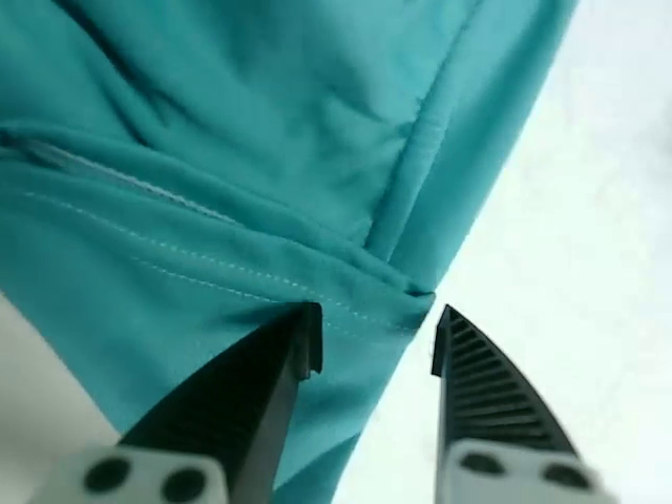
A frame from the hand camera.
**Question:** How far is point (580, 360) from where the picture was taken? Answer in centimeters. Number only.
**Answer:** 14.7

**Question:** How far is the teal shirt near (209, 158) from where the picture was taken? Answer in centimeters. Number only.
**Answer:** 12.3

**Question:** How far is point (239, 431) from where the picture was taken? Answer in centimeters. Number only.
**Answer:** 8.6

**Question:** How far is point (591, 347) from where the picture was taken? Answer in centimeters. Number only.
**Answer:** 14.5

